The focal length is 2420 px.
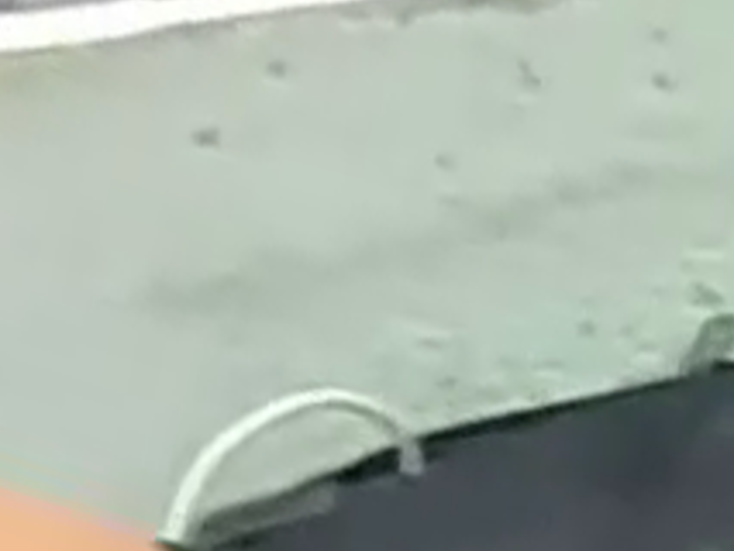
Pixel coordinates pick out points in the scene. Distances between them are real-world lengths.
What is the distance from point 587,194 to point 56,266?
158 millimetres

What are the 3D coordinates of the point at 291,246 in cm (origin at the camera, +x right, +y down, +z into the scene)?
(-2.2, -0.9, 72.2)

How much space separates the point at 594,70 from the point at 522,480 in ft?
0.420

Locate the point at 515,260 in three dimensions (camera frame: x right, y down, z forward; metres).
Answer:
(0.045, -0.005, 0.732)

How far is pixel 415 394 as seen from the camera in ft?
2.405

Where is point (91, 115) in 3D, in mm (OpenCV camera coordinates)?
(-76, -45, 686)

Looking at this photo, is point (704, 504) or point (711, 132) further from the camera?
point (711, 132)

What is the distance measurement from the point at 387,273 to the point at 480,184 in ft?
0.127

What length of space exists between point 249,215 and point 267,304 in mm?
30

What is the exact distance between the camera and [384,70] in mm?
707

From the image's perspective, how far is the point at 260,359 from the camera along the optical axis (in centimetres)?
73.5

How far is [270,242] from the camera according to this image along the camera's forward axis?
0.720m

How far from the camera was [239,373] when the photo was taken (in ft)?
2.418

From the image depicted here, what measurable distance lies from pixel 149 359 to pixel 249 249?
4.6cm

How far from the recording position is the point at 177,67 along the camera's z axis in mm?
692

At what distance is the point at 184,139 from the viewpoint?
27.56 inches

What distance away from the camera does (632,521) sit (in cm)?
63.3

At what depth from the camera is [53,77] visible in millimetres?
670

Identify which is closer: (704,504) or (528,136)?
(704,504)

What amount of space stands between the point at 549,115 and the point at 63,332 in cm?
15.8
